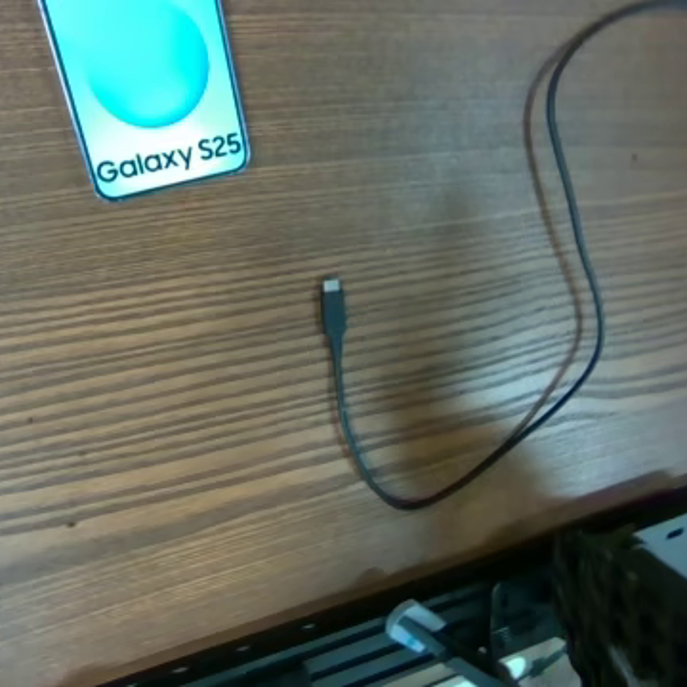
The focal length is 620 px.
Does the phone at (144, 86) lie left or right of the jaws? left
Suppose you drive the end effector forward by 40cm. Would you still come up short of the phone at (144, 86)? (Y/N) N
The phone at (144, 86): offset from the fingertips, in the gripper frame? left 5.5cm, up 5.6cm, forward 20.5cm
